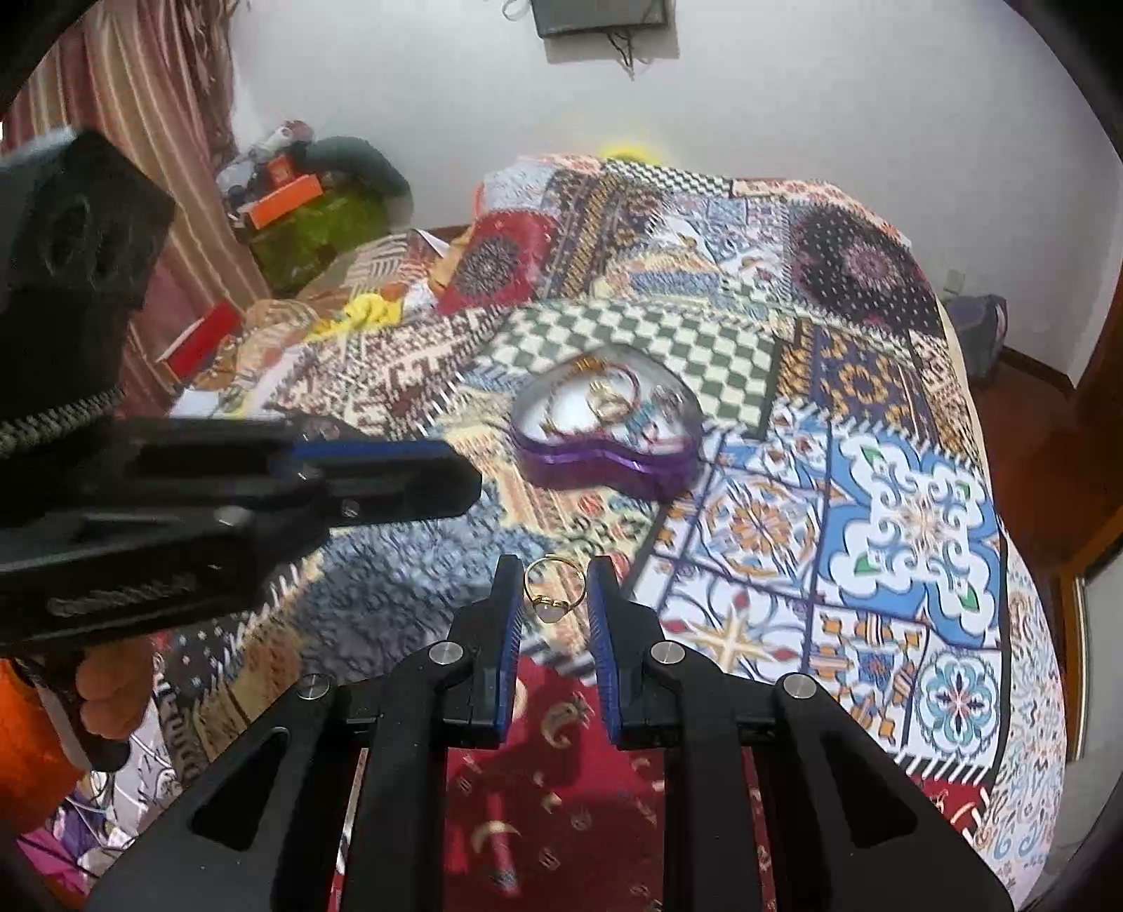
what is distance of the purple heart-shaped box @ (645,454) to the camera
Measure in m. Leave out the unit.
0.201

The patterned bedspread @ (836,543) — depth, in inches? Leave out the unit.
7.1

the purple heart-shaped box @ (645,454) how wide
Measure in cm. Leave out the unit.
9.9

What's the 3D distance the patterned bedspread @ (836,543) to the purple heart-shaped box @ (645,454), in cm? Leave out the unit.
11.0

